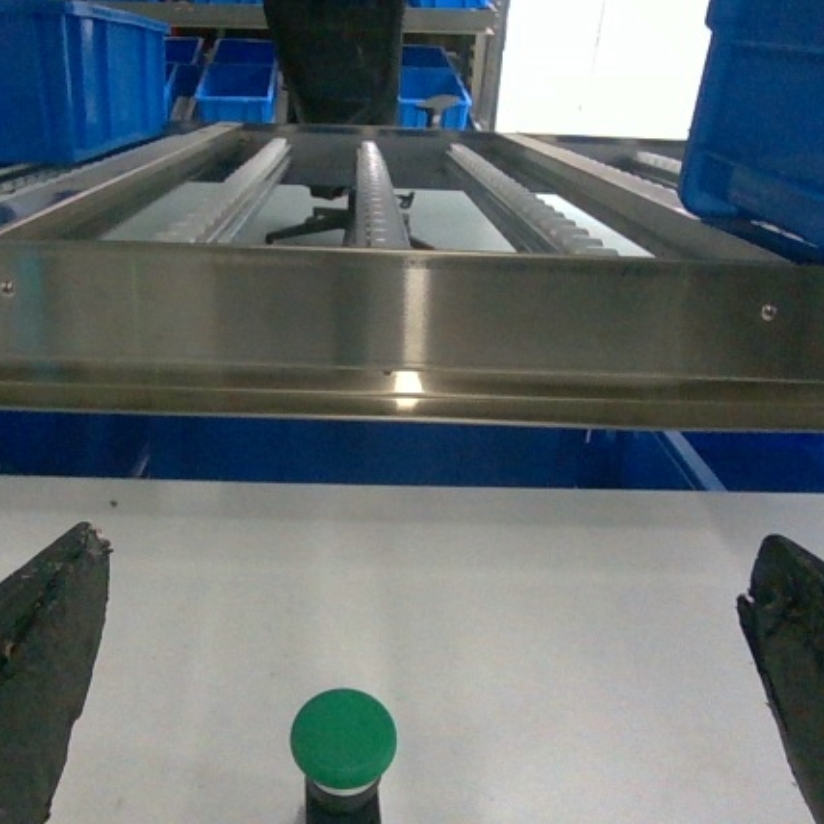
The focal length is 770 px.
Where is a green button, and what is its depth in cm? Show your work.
Pixel: (343, 736)
Edges: (291, 739), (395, 739)
Span in pixels = 395 - 291 = 104 px
Actual span ≈ 3.6 cm
Depth = focal length × actual span / span in pixels = 770 × 3.6 / 104 = 26.7 cm
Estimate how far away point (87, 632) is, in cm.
9.5
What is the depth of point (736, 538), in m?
0.48
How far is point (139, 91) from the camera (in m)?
1.08
